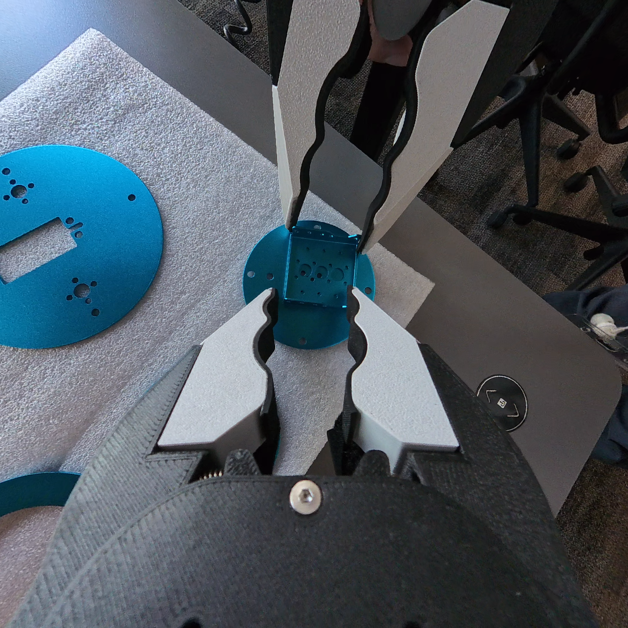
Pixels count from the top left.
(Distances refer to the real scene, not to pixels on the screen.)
The estimated distance from point column 412, row 316 to point column 502, row 407 is 8.1 cm.
From where the picture was taken, point column 317, row 60 is about 10.3 cm away.
As far as I can tell, point column 531, row 175 is 90.4 cm from the camera.
The actual distance between point column 521, row 396 and point column 56, row 552 is close to 21.5 cm.
Checking point column 502, row 407 against point column 56, row 552, the farther from the camera turns out to be point column 502, row 407.
When point column 353, row 295 and point column 412, row 316 are compared by camera distance, the farther is point column 412, row 316.
Point column 521, row 396 appears at a camera distance of 16.8 cm.
The real-world distance between point column 531, row 175 and point column 353, row 295 is approximately 116.5 cm.
